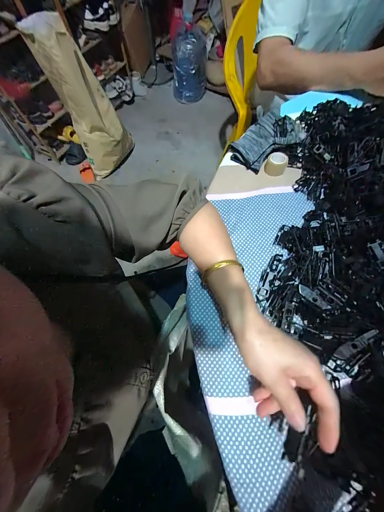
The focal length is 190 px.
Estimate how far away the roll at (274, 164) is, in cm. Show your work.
Opposite edges: (276, 152), (276, 176)
Actual size ~ 4.7 cm
Apparent size = 176 - 152 = 24 px
Depth = focal length * actual size / apparent size = 190 * 4.7 / 24 = 37.2 cm
